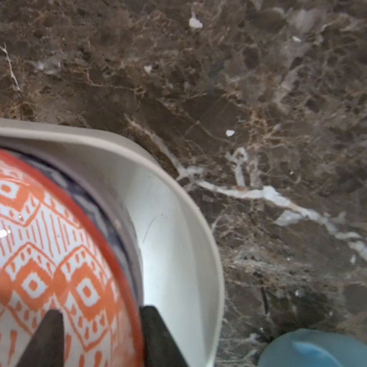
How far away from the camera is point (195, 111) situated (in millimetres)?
160

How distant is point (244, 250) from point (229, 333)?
0.052m

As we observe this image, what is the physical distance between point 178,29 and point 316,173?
0.102 metres

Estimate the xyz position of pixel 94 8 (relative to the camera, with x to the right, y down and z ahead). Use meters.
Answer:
(-0.046, -0.087, 0.139)

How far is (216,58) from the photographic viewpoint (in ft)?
0.508

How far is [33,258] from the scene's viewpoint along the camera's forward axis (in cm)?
13.0

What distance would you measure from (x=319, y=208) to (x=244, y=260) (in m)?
0.047

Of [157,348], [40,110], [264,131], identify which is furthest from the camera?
[264,131]

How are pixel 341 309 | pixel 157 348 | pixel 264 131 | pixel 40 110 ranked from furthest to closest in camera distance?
pixel 341 309 > pixel 264 131 > pixel 40 110 > pixel 157 348

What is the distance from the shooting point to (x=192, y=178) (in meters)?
0.169

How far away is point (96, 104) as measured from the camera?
0.151 m

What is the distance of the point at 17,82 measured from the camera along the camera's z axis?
141 millimetres

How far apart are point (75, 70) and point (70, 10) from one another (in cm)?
3.0

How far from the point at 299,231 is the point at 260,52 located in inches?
3.70

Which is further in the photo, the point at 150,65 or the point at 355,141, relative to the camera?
the point at 355,141

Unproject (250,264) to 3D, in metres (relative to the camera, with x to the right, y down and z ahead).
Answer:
(0.036, 0.043, 0.186)

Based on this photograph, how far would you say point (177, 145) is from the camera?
0.163 metres

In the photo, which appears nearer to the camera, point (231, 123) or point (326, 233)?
point (231, 123)

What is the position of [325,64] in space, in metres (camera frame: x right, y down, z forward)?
(0.067, -0.056, 0.164)

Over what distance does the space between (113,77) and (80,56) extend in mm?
22

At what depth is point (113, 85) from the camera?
15.0 cm

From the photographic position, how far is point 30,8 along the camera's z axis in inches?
5.23
